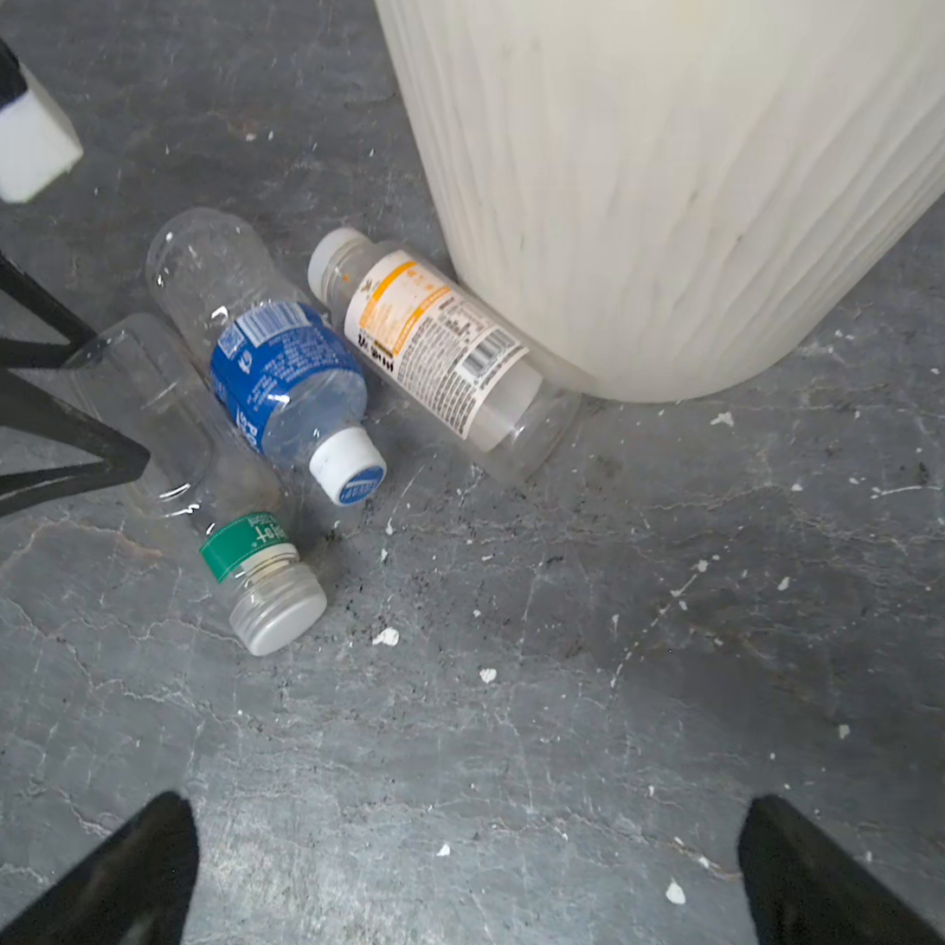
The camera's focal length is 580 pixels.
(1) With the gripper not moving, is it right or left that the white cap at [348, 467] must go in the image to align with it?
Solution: right
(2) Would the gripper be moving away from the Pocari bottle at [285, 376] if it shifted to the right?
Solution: Yes
